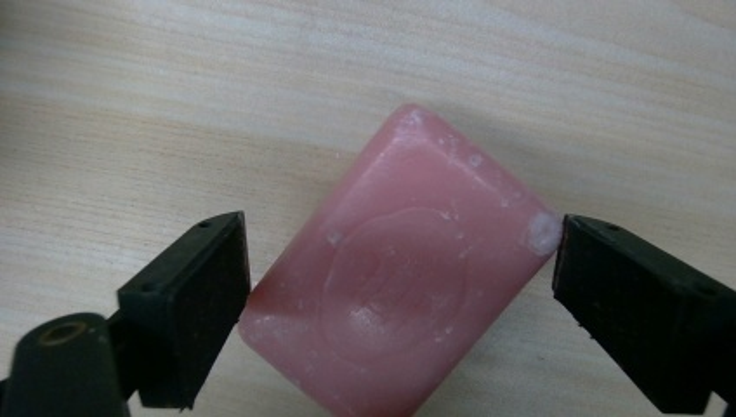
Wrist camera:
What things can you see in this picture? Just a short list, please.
Pink soap bar, black gripper jaws, wooden surface
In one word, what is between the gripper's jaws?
Soap
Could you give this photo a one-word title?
Soap
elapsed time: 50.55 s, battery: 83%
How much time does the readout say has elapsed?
50.55 s
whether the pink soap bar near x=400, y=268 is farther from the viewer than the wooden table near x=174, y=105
no
